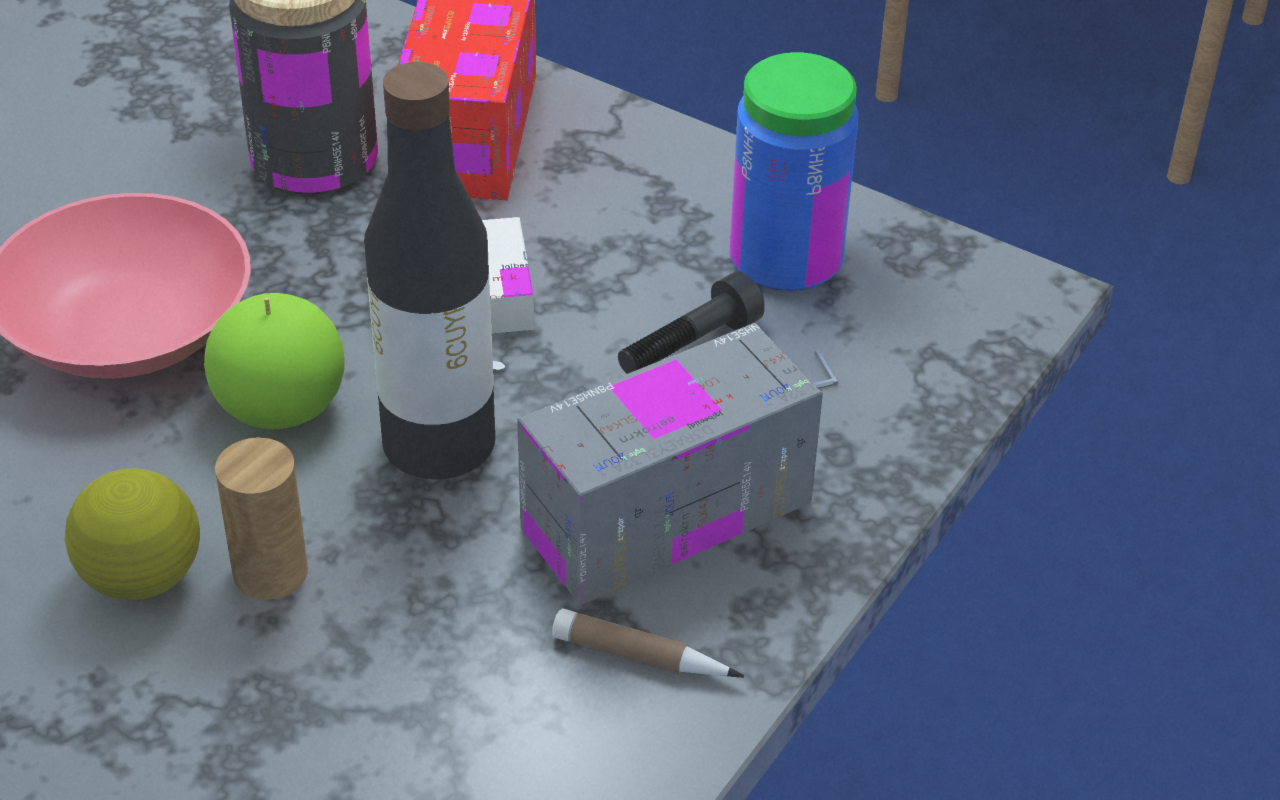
Question: I'm trying to figure out how much farther back the surface at (334, 51) is than the box at pixel (667, 461). Any idea in m?
Answer: ~0.20 metres

Question: how far away is the jar at pixel (793, 170) from the camera in this shot
Give it in m.
Answer: ~1.19 metres

Question: What depth would a depth sensor at the camera report for the surface at (674, 334) in m?
Answer: ~1.20 metres

Question: Quick one: depth of the bolt at pixel (723, 308) in m?
Answer: ~1.21 metres

Question: Guess how far the surface at (1113, 63) is from the lens. Give it in m.
Answer: ~2.86 metres

Question: Can you tell me which is farther away, the surface at (223, 304) or the surface at (673, 65)?
Answer: The surface at (673, 65)

Question: Is the surface at (569, 392) located more distant from the camera compared to the surface at (1243, 29)? Yes or no?
Answer: No

Question: Say how far the bolt at pixel (723, 308) is from the surface at (334, 51). Give it in m.
Answer: ~0.27 metres

